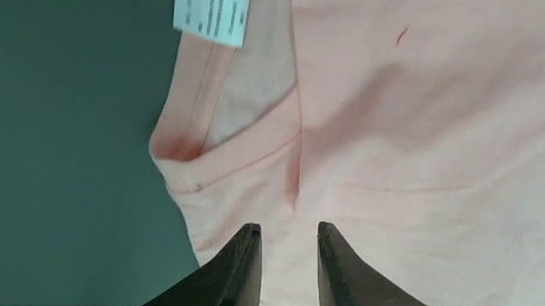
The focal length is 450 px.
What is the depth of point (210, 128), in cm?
23.3
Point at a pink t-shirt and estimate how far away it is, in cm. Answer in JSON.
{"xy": [433, 93], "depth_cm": 23.8}
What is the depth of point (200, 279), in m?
0.096
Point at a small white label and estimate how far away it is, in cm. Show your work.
Position in the image: (211, 12)
Edges: (175, 2), (246, 21)
Size in the image = √((246 − 175)² + (21 − 2)²) = 73 px
Real size ≈ 3.4 cm
Depth = focal length × real size / size in the image = 450 × 3.4 / 73 = 21.0 cm
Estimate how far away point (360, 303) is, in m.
0.084
